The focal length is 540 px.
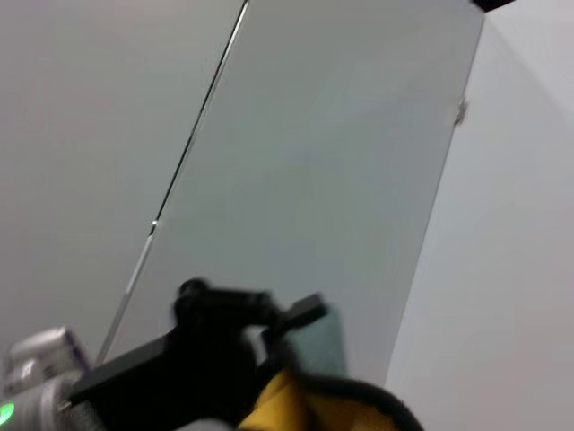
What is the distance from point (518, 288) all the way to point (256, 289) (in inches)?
12.92

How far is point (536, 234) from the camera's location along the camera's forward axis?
2.284ft

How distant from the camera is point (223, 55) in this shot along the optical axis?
0.75 metres

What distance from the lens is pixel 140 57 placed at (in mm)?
691

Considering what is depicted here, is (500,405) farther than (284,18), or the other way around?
(284,18)

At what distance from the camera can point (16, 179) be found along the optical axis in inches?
23.88

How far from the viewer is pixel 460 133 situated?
94.1cm

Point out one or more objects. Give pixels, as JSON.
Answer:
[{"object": "towel", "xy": [305, 404]}]

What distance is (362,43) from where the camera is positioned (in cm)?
87.9

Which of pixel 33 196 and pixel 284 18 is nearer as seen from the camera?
pixel 33 196

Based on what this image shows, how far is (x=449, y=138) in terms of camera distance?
95.0 cm

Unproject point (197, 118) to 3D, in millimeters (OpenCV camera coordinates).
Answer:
(-125, -130, 712)

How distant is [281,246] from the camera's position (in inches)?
29.05

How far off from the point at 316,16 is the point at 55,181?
0.46 meters

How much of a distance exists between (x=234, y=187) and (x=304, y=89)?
7.66 inches

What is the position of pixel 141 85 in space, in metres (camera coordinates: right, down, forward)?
(-0.191, -0.165, 0.685)

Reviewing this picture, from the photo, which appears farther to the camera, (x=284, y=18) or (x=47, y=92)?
(x=284, y=18)

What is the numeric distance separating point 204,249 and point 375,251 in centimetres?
26.9
